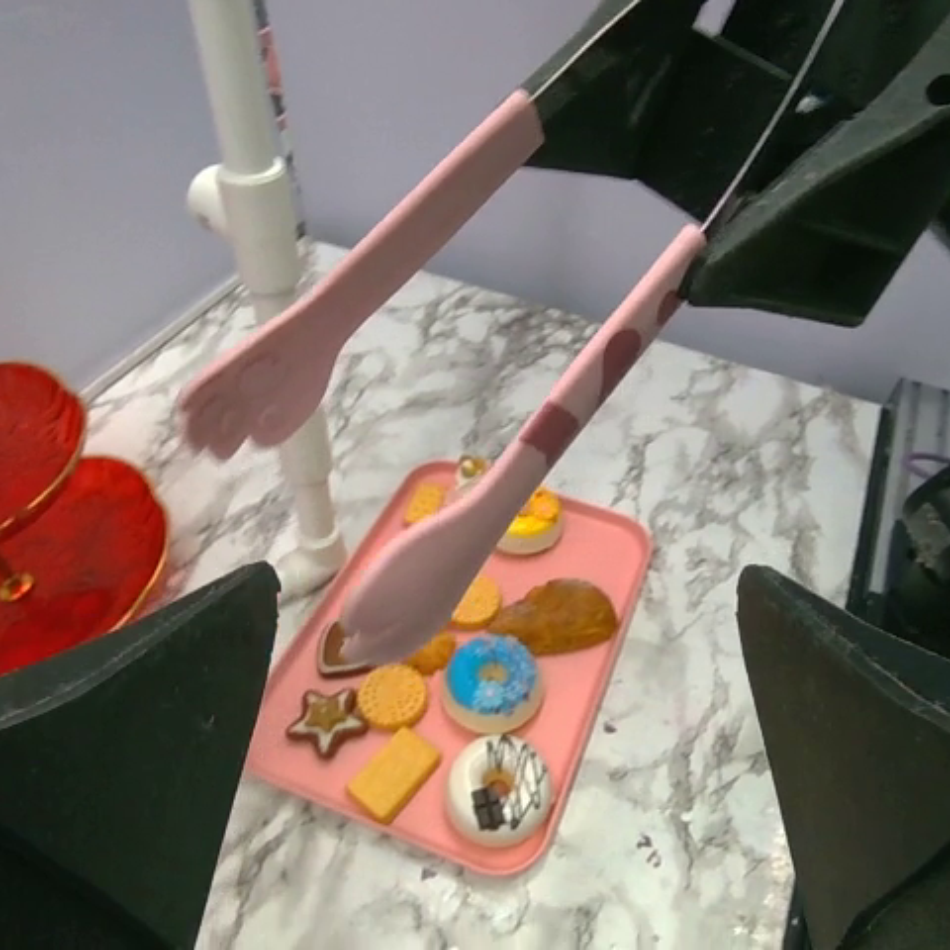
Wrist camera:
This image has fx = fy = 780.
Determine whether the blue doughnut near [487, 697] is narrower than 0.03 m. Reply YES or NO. NO
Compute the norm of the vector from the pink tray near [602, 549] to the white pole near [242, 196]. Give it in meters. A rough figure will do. around 0.39 m
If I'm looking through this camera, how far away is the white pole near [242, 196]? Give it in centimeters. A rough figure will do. around 38 cm
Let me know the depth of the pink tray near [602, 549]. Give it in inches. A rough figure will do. around 26 in
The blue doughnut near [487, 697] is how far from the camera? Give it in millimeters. around 513 mm
